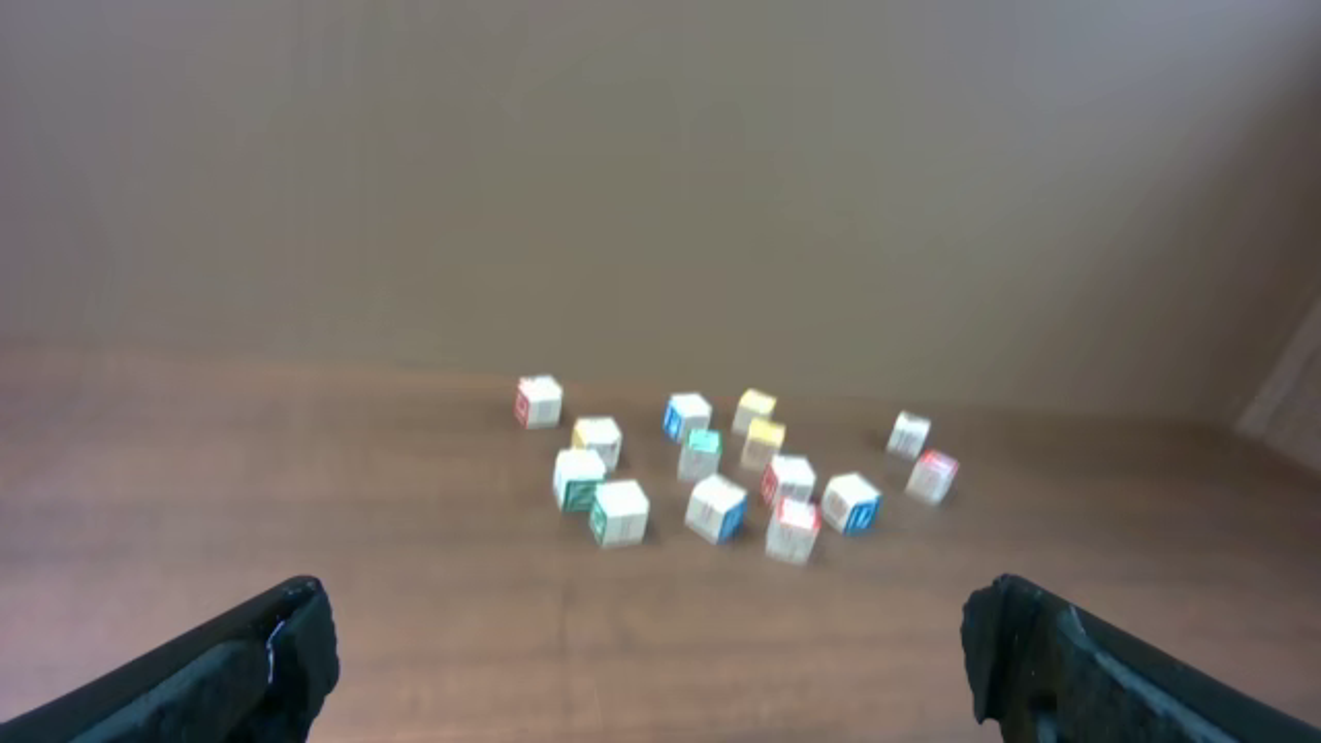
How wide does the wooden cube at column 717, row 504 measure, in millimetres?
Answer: about 39 mm
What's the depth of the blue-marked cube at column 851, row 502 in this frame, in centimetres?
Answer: about 51.1 cm
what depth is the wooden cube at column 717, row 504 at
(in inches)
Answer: about 18.5 in
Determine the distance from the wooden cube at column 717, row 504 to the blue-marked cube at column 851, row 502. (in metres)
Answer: about 0.113 m
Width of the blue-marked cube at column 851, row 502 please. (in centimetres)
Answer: about 4.4 cm
